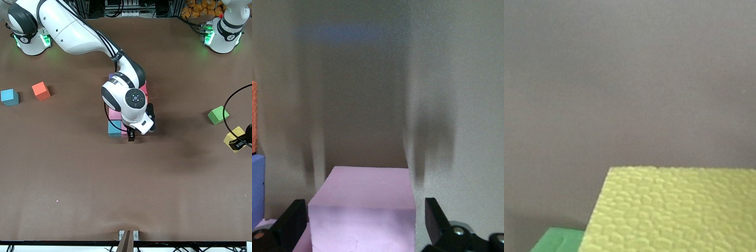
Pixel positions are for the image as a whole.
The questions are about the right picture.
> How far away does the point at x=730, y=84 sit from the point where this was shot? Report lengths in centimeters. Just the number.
34.6
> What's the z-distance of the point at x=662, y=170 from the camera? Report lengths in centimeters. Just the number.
16.2
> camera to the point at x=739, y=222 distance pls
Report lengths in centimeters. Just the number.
13.2
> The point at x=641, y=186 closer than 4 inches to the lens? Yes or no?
No
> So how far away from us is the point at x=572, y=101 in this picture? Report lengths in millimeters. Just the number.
379
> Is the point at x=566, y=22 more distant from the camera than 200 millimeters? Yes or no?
Yes
